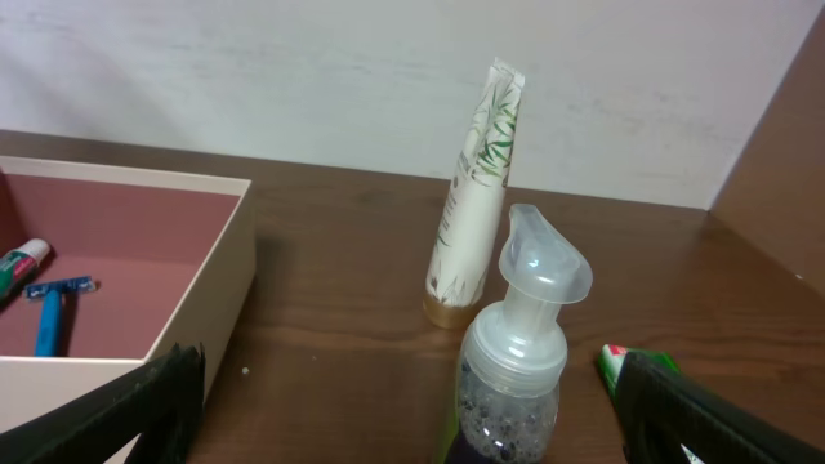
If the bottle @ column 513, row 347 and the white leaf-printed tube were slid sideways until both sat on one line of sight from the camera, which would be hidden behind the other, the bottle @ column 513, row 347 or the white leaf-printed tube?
the white leaf-printed tube

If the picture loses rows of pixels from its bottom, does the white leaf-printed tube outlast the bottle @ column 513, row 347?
yes

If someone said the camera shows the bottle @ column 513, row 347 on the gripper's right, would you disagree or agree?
agree

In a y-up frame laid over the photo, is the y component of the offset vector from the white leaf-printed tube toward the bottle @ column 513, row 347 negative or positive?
negative

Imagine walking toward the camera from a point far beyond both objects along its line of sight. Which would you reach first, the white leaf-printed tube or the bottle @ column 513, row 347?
the white leaf-printed tube

